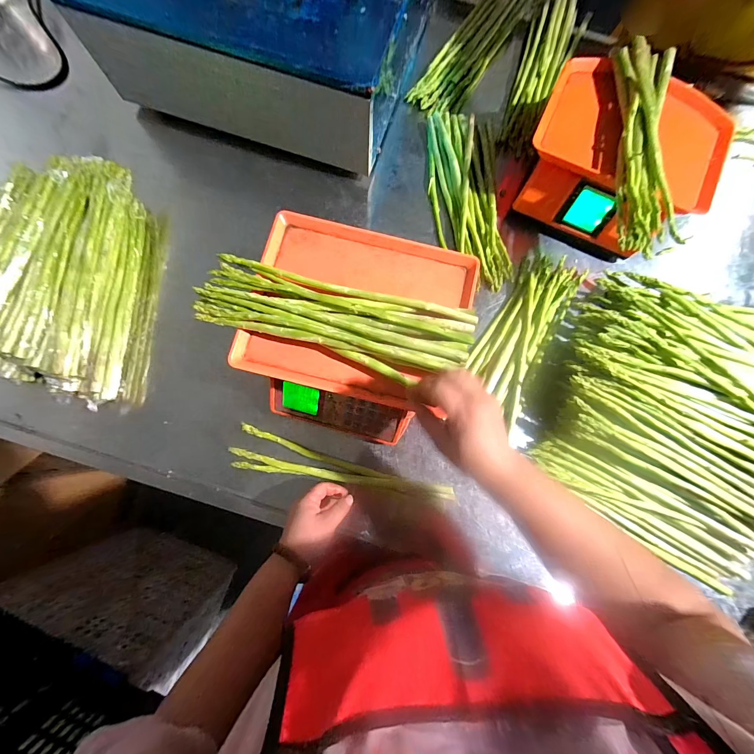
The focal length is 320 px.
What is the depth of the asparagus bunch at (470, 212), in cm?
59.7
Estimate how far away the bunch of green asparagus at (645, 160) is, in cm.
49.0
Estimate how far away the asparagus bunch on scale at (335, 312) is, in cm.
41.9
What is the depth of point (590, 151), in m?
0.507
